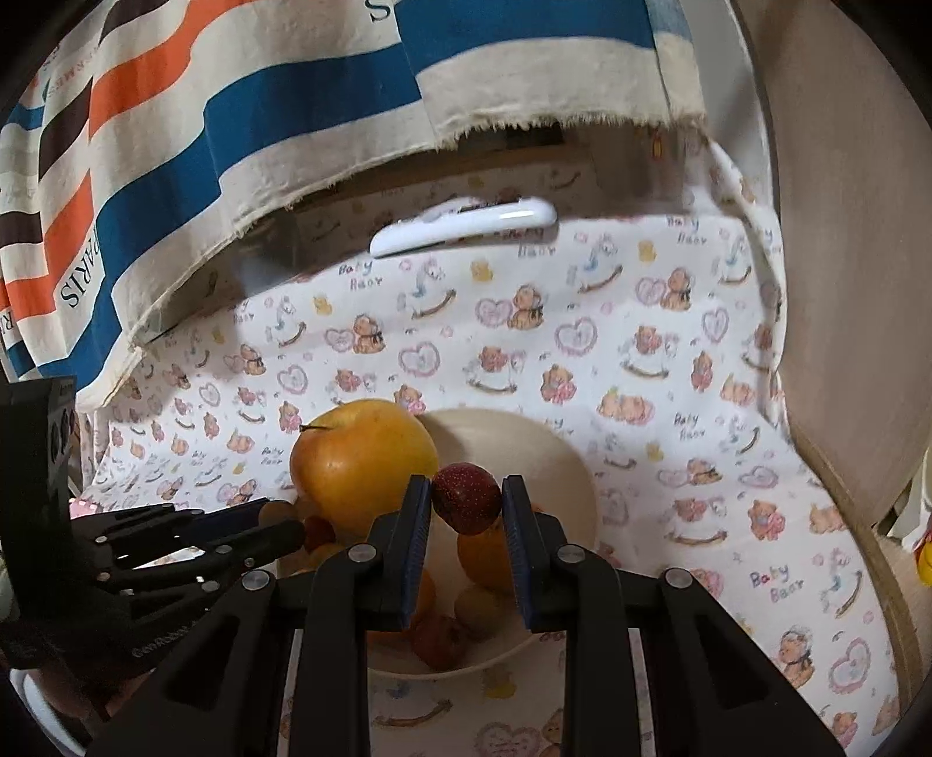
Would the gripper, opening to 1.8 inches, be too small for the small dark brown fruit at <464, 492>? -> No.
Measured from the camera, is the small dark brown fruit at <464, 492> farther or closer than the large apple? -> closer
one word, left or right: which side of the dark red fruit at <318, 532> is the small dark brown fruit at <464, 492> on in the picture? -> right
